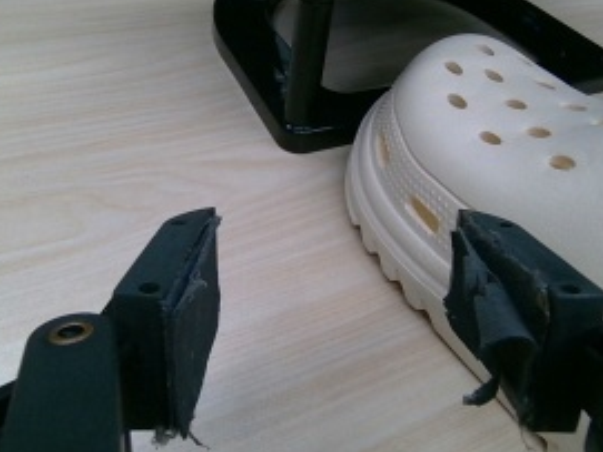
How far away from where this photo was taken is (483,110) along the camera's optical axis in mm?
192

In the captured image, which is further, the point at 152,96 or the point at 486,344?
the point at 152,96

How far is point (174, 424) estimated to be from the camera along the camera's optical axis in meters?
0.076

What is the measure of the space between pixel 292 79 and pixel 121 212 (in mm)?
102

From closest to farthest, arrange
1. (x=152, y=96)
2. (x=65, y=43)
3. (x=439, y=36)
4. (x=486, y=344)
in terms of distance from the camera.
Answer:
(x=486, y=344) < (x=152, y=96) < (x=65, y=43) < (x=439, y=36)

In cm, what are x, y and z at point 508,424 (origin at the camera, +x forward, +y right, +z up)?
(17.1, 7.3, -7.0)

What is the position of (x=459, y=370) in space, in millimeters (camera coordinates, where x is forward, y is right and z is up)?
(183, 60, -55)

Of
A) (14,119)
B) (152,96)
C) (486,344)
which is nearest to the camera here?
(486,344)

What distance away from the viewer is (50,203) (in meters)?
0.213

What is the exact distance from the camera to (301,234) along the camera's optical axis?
21.9cm

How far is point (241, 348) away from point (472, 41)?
172 mm

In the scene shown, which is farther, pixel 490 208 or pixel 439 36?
pixel 439 36

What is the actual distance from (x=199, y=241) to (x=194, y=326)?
0.053 feet

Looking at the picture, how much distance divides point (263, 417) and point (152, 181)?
4.86 inches

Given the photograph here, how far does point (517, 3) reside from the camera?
394 millimetres

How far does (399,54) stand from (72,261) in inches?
10.11

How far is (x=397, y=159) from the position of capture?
201mm

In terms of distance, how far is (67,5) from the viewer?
0.334 m

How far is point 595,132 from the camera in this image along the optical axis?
165 mm

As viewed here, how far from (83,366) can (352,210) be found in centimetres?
17.1

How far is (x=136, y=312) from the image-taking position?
0.071 metres

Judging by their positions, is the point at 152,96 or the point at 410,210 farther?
the point at 152,96

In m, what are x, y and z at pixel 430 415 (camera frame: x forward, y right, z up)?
(0.170, 0.045, -0.067)
